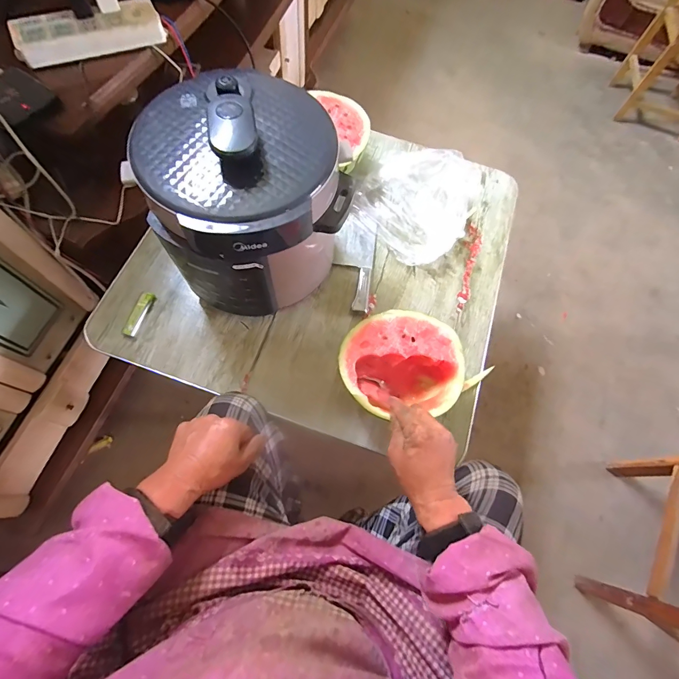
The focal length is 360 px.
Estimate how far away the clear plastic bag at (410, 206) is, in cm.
73.7
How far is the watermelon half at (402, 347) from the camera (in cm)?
56.6
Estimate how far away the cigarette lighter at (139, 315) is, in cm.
62.7
